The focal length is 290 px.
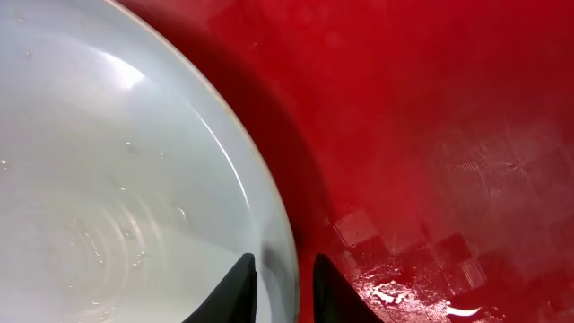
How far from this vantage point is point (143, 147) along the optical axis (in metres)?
0.098

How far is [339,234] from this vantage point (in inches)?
4.05

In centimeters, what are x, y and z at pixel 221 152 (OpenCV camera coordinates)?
(-2.1, -0.2, 9.7)

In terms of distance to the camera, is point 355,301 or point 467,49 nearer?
point 355,301

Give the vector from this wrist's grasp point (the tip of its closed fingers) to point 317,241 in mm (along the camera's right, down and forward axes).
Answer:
(12, -6, 9)

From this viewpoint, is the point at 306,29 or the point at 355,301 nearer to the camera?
the point at 355,301

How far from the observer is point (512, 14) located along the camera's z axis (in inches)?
3.22

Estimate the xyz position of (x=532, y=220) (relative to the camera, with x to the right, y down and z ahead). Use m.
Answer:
(0.085, 0.021, 0.099)

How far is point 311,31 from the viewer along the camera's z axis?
0.279ft

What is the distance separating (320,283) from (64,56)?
10.4cm

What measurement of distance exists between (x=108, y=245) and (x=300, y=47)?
0.100 metres

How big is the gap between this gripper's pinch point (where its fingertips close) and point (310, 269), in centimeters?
1.7

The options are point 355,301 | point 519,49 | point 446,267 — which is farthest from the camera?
point 446,267

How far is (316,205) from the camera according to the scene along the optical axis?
0.328ft

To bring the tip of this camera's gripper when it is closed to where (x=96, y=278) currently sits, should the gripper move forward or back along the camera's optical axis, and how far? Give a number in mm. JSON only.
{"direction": "forward", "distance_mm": 19}

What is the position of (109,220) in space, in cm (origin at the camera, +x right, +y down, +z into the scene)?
(-6.5, 2.2, 10.7)

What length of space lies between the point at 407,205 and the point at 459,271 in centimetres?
3.4

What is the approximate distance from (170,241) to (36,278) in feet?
0.192

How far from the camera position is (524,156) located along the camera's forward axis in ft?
0.305

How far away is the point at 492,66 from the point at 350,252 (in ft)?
0.244

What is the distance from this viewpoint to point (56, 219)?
0.354 ft

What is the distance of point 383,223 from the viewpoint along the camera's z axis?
10.1 cm

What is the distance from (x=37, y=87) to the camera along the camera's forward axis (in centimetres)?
9.4

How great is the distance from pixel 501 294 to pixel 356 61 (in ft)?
0.332

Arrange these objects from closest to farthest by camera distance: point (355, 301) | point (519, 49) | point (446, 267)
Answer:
point (355, 301), point (519, 49), point (446, 267)

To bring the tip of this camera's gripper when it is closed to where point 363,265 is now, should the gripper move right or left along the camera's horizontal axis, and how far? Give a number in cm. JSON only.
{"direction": "right", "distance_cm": 2.9}
